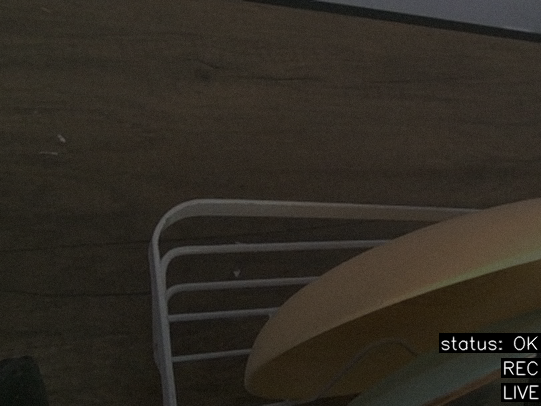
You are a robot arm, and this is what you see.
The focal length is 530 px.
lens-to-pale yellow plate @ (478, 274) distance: 0.14 m
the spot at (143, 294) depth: 0.30 m
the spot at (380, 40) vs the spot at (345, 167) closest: the spot at (345, 167)
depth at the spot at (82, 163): 0.33 m
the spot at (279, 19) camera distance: 0.46 m
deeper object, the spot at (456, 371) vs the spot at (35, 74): the spot at (35, 74)
